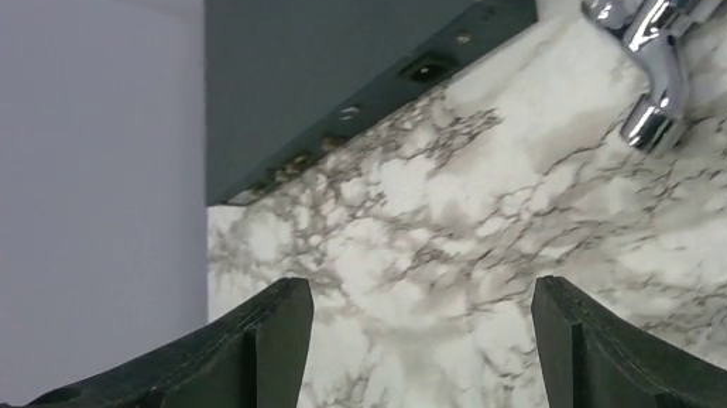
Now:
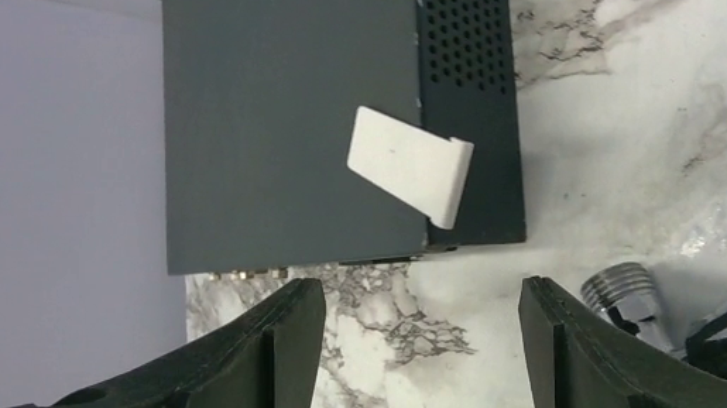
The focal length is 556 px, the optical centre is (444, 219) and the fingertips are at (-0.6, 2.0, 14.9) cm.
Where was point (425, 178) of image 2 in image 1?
out of view
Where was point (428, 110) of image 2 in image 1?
out of view
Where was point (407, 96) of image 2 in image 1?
out of view
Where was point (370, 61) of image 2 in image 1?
out of view
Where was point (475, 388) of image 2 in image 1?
[504, 146]
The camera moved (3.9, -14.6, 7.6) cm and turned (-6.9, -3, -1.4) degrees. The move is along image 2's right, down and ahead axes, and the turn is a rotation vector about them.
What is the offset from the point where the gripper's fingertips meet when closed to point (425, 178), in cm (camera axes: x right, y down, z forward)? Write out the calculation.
In image 1: out of view, so can't triangulate
Depth by eye ~ 17.2 cm
Right of the camera = (x - centre x) * depth / focal length = (425 - 444) * 17.2 / 556 = -0.6 cm
Down from the camera = (y - centre y) * depth / focal length = (178 - 219) * 17.2 / 556 = -1.3 cm
From the fingertips = (right, down, depth) - fingertips = (-0.6, -1.3, 17.2) - (-0.6, 2.0, 14.9) = (0.0, -3.3, 2.3) cm
Between the fingers? no
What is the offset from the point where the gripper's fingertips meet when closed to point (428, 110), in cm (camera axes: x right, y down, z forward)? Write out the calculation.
In image 1: out of view, so can't triangulate
Depth by eye ~ 17.9 cm
Right of the camera = (x - centre x) * depth / focal length = (428 - 444) * 17.9 / 556 = -0.5 cm
Down from the camera = (y - centre y) * depth / focal length = (110 - 219) * 17.9 / 556 = -3.5 cm
From the fingertips = (right, down, depth) - fingertips = (-0.5, -3.5, 17.9) - (-0.6, 2.0, 14.9) = (0.1, -5.5, 3.0) cm
Between the fingers? no
